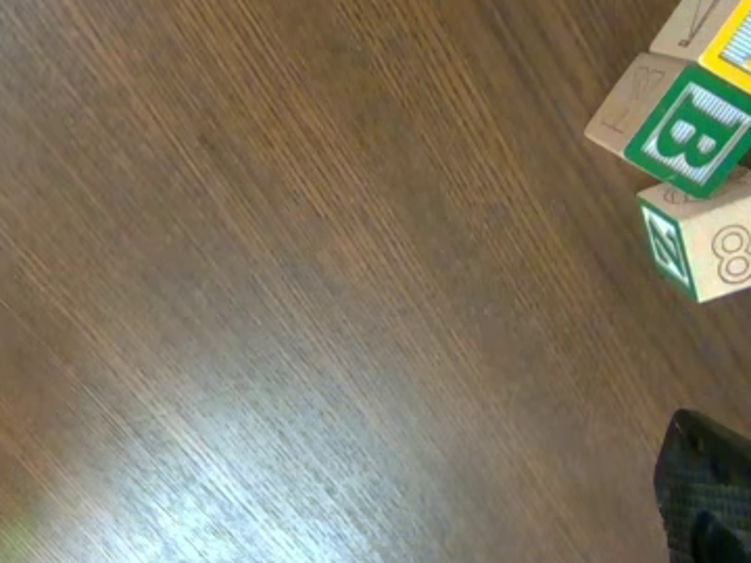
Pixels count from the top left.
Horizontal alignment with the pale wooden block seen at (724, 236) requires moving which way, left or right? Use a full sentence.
To line up with the pale wooden block seen at (724, 236), the gripper must shift right.
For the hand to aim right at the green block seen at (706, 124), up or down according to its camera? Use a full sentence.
To aim directly at the green block seen at (706, 124), the end effector must shift, in its own camera frame, up.
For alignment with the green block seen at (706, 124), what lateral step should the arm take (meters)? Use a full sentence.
Compared with the fingertips, the green block seen at (706, 124) sits off to the side by 0.119 m right.
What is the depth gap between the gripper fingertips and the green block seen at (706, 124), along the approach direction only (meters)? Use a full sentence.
The forward offset of the green block seen at (706, 124) from the gripper's fingertips along the tool axis is 0.112 m.
